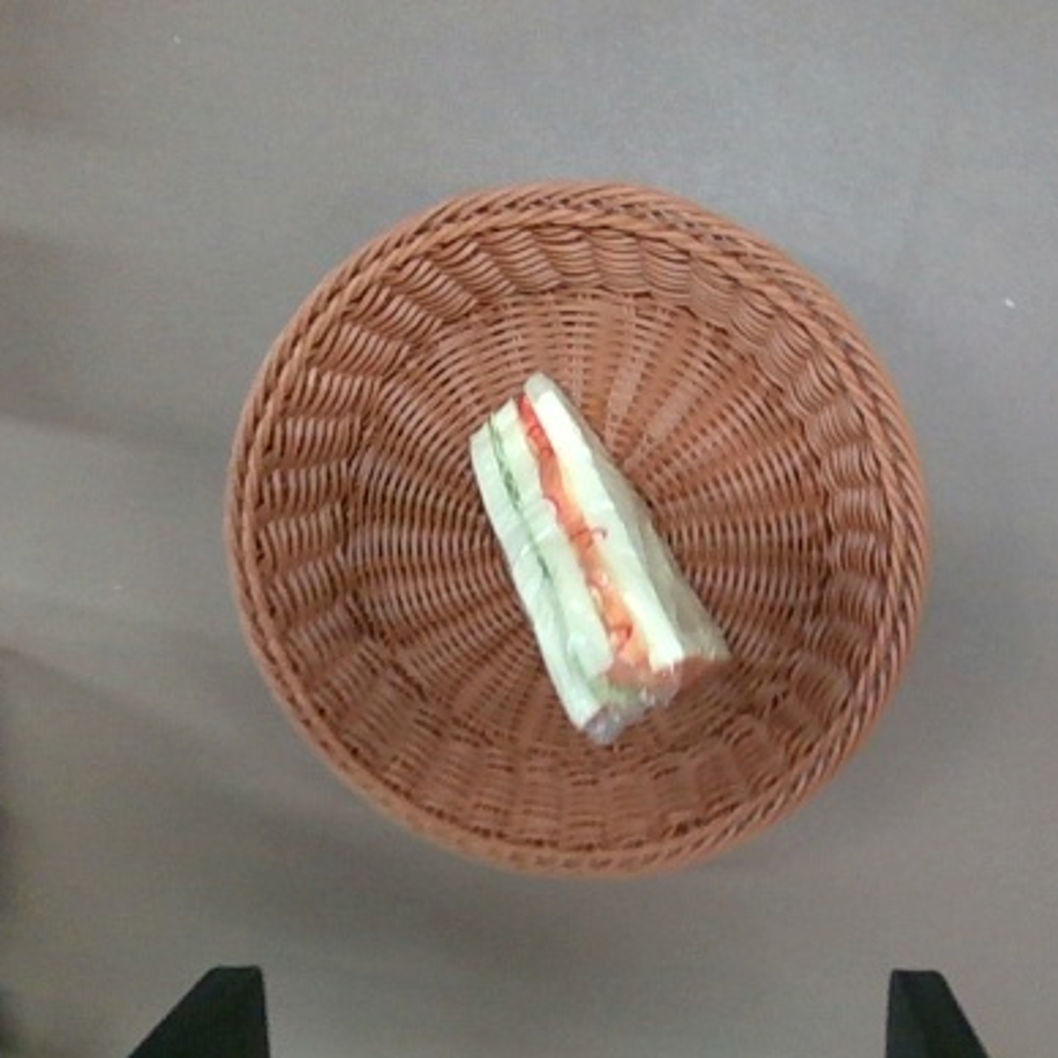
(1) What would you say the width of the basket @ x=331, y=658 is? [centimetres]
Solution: 28.7 cm
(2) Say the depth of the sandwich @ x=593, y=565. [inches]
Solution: 15.4 in
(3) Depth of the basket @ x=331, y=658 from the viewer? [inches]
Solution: 18.9 in
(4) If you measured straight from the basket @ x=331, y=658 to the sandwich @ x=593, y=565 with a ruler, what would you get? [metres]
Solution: 0.158 m
